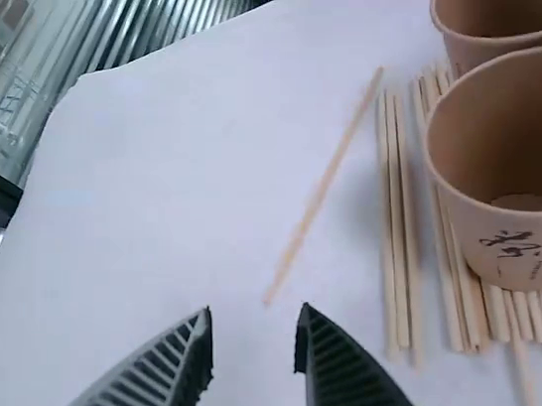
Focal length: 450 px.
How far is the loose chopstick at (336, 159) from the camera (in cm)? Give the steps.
True size ≈ 18.8 cm
Opposite edges: (265, 305), (381, 68)
Size in pixels = sqrt((381 - 265)^2 + (305 - 68)^2) = 264 px
Depth = focal length * true size / size in pixels = 450 * 18.8 / 264 = 32.0 cm
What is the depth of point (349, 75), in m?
0.33
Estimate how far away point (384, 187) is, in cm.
28.5
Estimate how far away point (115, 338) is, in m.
0.33
